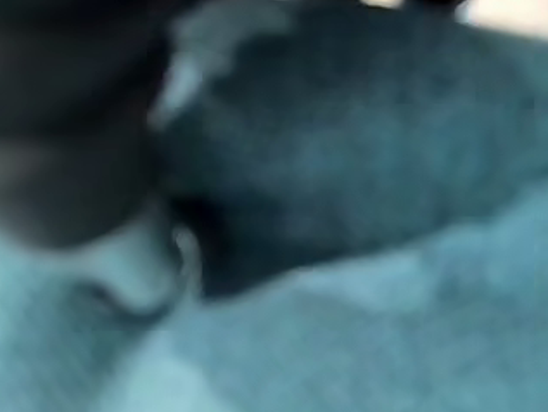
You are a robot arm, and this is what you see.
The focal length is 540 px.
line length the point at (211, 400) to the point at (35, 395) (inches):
1.2
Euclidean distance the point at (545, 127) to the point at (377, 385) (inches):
1.6
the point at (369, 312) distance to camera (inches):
2.9
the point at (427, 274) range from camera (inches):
2.9
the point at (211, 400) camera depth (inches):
3.0
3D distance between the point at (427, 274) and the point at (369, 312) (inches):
0.4
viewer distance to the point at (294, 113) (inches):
3.2
